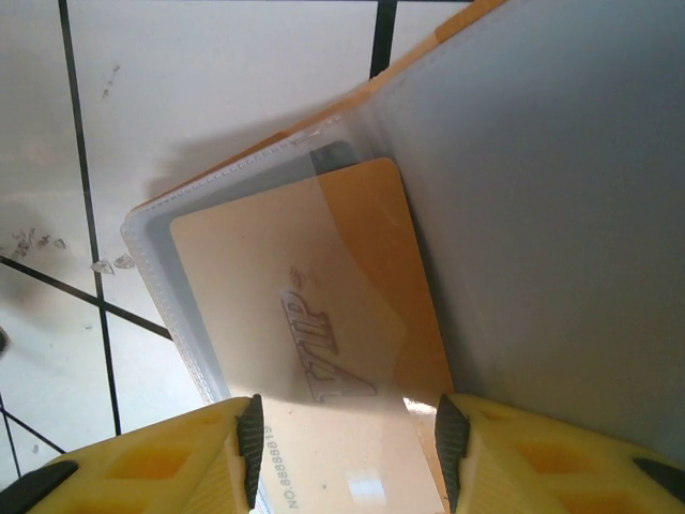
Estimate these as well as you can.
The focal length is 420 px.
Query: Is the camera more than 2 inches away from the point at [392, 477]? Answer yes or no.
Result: yes
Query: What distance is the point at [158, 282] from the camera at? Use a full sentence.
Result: The camera's distance to the point at [158, 282] comes out to 4.6 inches.
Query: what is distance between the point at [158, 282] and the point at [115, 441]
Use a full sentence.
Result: Going straight from the point at [158, 282] to the point at [115, 441] covers 2.2 inches.
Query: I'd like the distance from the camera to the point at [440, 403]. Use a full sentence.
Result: From where the picture was taken, the point at [440, 403] is about 3.6 inches away.
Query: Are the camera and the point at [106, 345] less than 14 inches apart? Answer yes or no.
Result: yes
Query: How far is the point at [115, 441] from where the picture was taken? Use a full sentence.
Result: The z-distance from the camera to the point at [115, 441] is 2.7 inches.
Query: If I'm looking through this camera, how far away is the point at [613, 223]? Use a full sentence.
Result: The point at [613, 223] lies at roughly 2.9 inches from the camera.
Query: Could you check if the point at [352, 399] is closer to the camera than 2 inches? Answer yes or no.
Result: no
